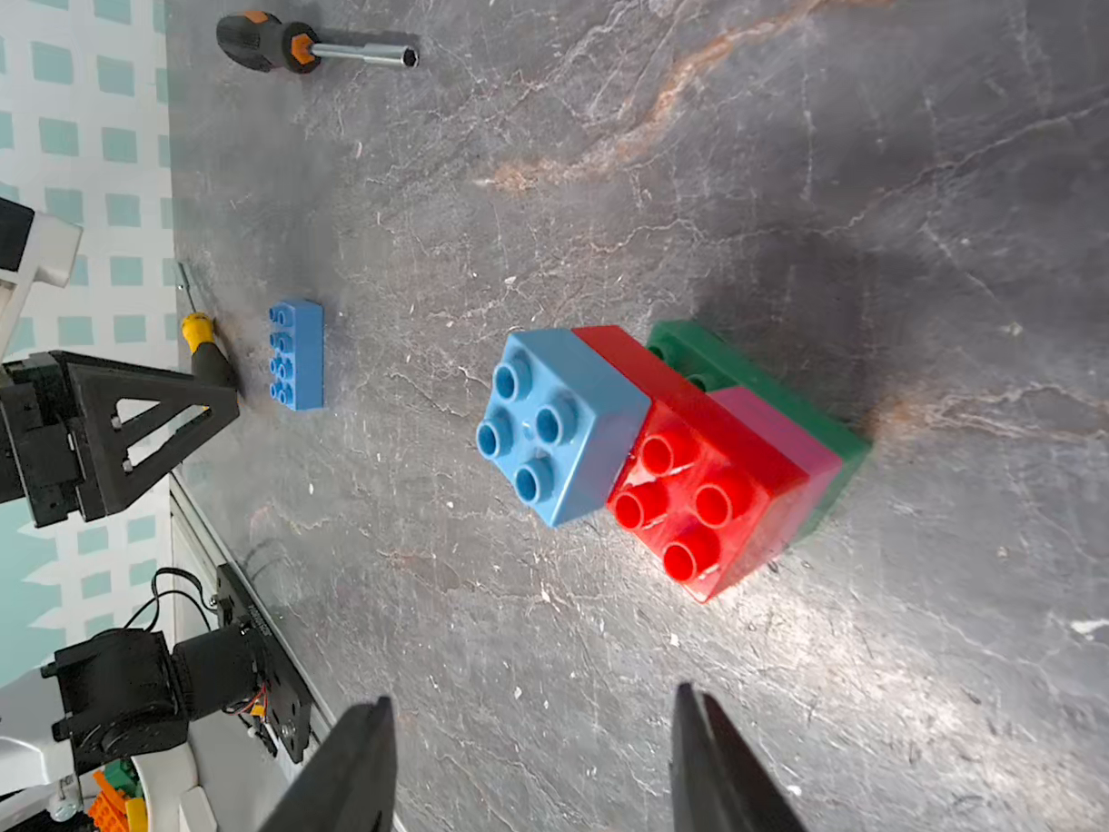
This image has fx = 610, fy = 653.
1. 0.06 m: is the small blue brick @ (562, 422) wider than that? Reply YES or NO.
NO
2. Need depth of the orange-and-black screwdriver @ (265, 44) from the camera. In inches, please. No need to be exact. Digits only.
14
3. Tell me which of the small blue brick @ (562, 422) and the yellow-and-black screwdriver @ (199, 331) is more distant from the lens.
yellow-and-black screwdriver
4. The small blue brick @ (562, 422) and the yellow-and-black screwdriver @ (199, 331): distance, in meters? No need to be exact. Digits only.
0.52
